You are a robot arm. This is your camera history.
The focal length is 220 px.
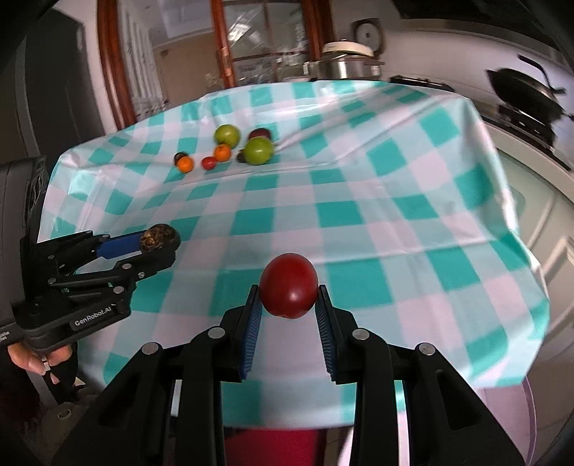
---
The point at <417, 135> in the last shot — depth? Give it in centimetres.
29
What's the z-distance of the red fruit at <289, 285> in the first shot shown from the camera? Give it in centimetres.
11
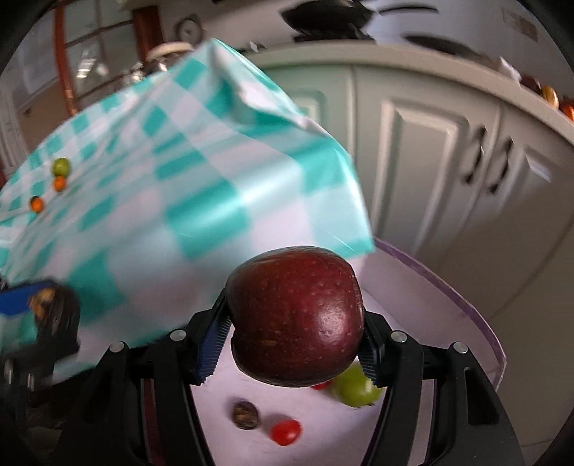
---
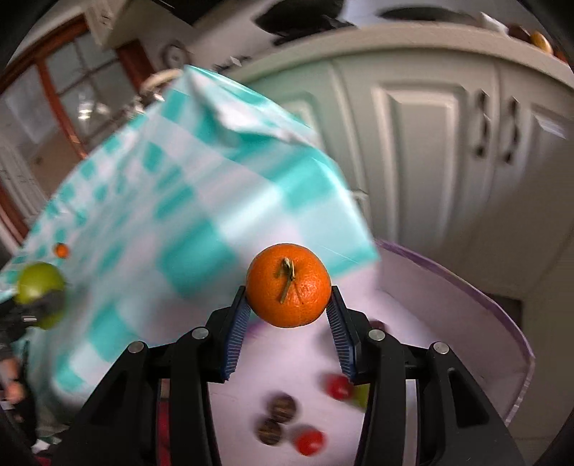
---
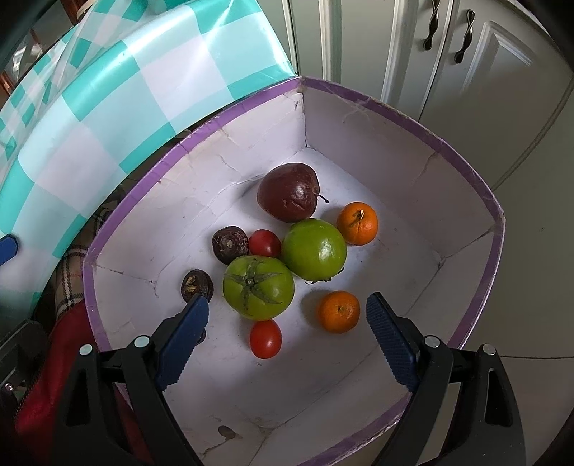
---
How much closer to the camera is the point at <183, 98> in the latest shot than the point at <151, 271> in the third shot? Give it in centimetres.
2
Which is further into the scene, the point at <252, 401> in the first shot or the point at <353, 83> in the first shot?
point at <353, 83> in the first shot
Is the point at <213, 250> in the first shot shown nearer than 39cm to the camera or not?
yes
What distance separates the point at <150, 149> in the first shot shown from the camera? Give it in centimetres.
49
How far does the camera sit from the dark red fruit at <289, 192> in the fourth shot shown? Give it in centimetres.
20
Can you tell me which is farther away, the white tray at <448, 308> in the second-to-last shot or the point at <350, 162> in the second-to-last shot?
point at <350, 162> in the second-to-last shot
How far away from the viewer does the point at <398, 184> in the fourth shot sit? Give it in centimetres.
21
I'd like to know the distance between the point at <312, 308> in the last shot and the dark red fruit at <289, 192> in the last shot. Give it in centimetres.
12
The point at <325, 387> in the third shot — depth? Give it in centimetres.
24
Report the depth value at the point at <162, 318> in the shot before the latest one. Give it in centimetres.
15
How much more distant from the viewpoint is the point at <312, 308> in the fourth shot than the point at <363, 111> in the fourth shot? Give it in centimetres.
4
